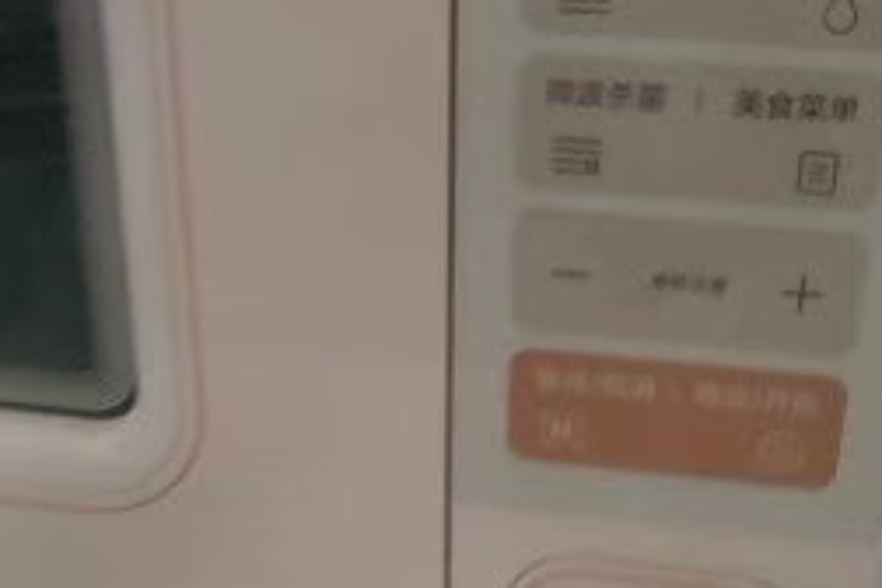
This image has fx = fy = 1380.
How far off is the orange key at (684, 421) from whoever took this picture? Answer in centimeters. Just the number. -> 24.4
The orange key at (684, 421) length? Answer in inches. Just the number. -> 2.3
